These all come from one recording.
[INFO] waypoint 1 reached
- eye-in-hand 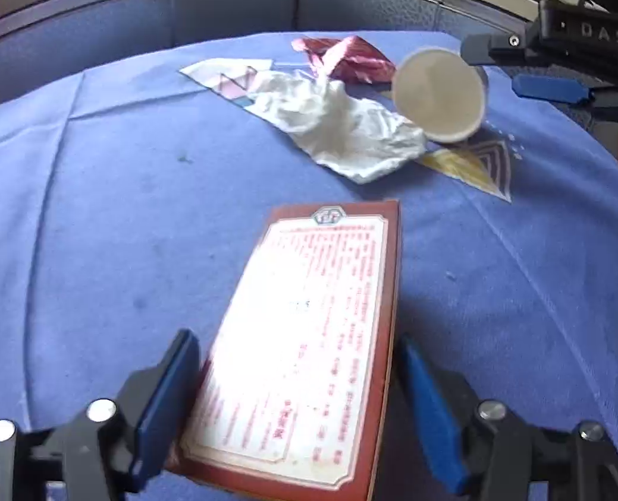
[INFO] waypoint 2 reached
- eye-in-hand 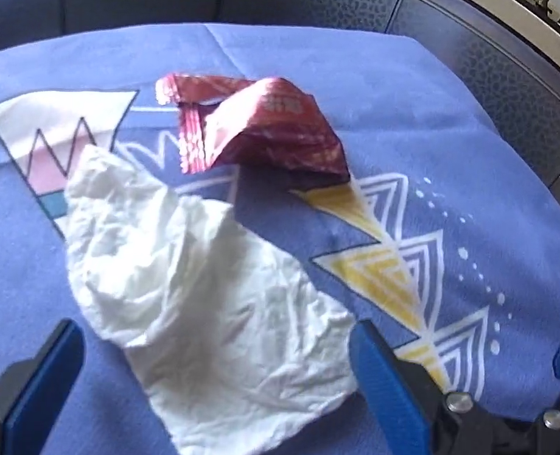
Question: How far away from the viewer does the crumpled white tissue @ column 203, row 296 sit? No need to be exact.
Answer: 12 cm

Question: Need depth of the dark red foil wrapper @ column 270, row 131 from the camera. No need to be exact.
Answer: 15 cm

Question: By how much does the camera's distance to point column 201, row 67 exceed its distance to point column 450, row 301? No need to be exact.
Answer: 5 cm

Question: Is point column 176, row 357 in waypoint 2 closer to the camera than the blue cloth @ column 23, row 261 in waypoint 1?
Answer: Yes

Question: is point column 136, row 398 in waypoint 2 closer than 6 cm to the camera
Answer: No

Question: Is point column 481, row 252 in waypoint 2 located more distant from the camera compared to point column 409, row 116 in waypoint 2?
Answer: No

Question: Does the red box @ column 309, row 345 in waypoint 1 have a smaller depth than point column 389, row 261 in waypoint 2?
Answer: Yes

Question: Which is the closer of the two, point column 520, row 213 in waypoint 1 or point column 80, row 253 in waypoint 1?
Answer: Point column 80, row 253 in waypoint 1

